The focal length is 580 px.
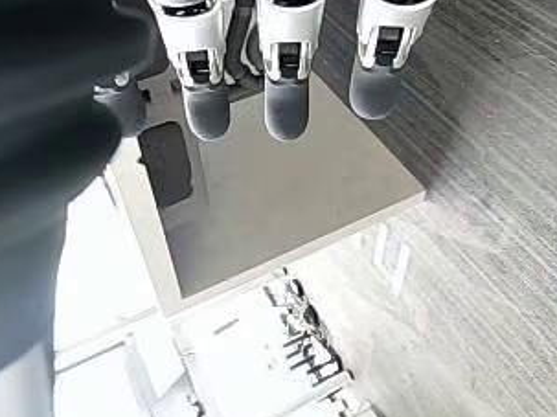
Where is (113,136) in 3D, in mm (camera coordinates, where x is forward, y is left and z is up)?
(73, 21, 9)

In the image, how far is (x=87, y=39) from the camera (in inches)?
2.43

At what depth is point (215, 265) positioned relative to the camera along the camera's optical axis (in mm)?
1278

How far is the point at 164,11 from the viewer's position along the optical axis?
0.479ft

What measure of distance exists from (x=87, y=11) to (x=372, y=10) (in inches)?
4.06

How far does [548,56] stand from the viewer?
1.041 m

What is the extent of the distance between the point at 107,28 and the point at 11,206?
0.023 m

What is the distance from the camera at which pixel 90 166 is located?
68 mm

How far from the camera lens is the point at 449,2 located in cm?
124.7

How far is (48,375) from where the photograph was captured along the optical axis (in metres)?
0.073

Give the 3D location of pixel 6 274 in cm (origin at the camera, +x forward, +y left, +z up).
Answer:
(6.0, 2.8, -0.7)

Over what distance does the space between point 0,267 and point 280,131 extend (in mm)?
153

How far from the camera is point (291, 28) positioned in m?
0.153

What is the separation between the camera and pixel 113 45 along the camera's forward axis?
2.61 inches

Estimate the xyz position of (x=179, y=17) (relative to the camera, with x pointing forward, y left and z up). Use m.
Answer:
(0.147, 0.026, 0.050)
